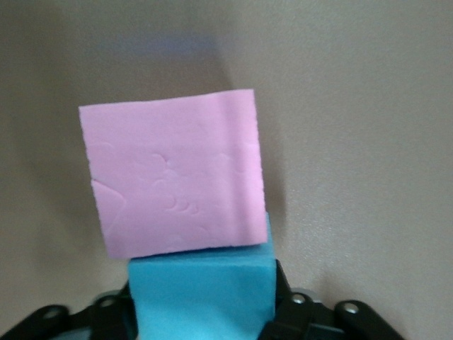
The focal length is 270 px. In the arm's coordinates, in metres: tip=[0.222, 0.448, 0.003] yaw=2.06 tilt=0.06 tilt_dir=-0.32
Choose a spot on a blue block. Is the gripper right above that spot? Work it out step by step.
Blue block: at (209, 294)
Spot straight below the gripper: (210, 270)
Offset right in the image ~ 0.005 m
Offset up in the image ~ 0.019 m (as if seen from straight overhead; perspective puts the point's pixel below the landing spot)
Image right, in the arm's axes = (cos(yaw), sin(yaw)) = (cos(2.06), sin(2.06)) = (-0.470, 0.883)
Image up, in the arm's axes = (-sin(yaw), cos(yaw)) = (-0.883, -0.470)
Move = offset right * image right + offset up * image up = 0.005 * (-0.470, 0.883) + 0.019 * (-0.883, -0.470) = (-0.019, -0.005) m
New position = tip + move = (0.222, 0.448) + (-0.019, -0.005) = (0.203, 0.443) m
Length of the move = sqrt((-0.019)**2 + (-0.005)**2) = 0.01965 m
Lined up (within 0.02 m)? 0.01965 < 0.02, so yes
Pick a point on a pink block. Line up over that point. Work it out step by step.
Pink block: at (175, 163)
Spot straight below the gripper: (210, 270)
Offset right in the image ~ -0.006 m
Offset up in the image ~ 0.072 m
Image right, in the arm's axes = (cos(yaw), sin(yaw)) = (cos(2.06), sin(2.06)) = (-0.470, 0.883)
Image up, in the arm's axes = (-sin(yaw), cos(yaw)) = (-0.883, -0.470)
Move = offset right * image right + offset up * image up = -0.006 * (-0.470, 0.883) + 0.072 * (-0.883, -0.470) = (-0.061, -0.039) m
New position = tip + move = (0.222, 0.448) + (-0.061, -0.039) = (0.161, 0.409) m
Length of the move = sqrt((-0.061)**2 + (-0.039)**2) = 0.072 m
Lined up already (within 0.02 m)? 0.072 >= 0.02, so no
